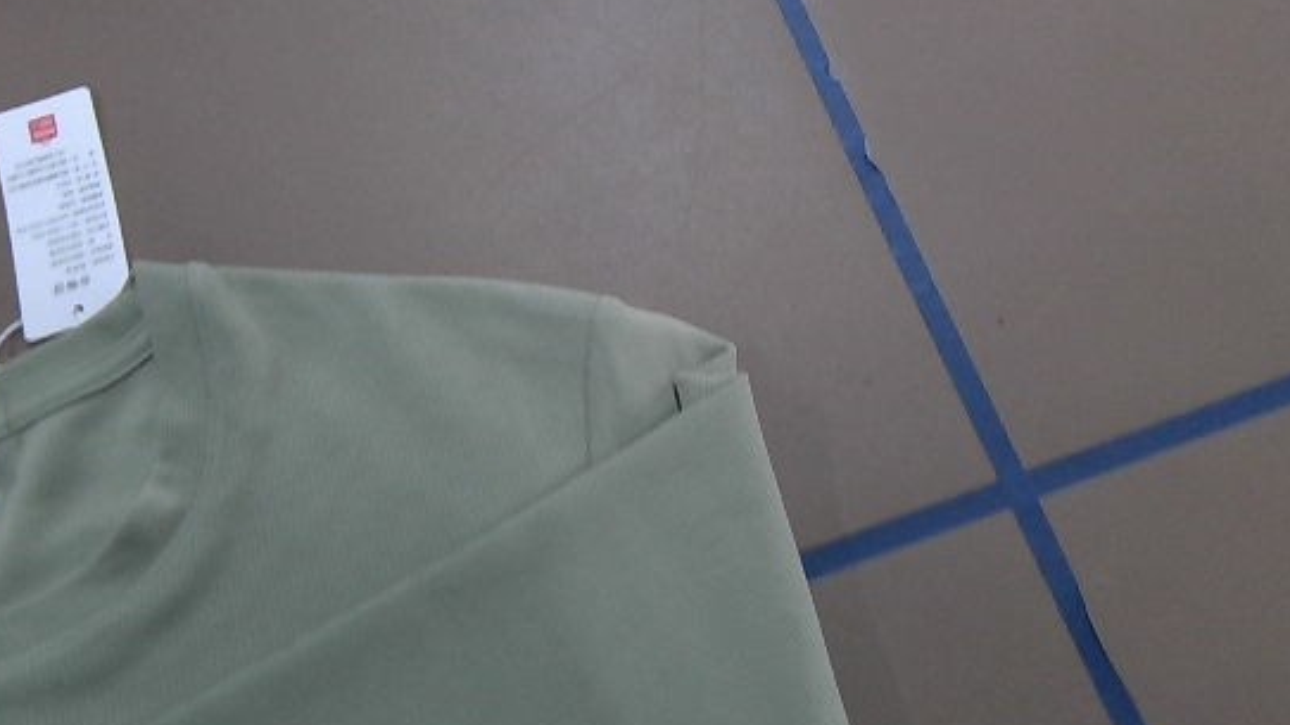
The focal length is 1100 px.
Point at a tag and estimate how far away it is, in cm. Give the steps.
Position in the image: (53, 172)
Edges: (8, 222), (115, 205)
Apparent size = √((115 - 8)² + (222 - 205)²) = 108 px
Physical size ≈ 3.9 cm
Distance from the camera = focal length × physical size / apparent size = 1100 × 3.9 / 108 = 39.7 cm
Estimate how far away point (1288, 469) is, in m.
0.371
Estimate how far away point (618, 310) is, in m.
0.389
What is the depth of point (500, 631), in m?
0.344
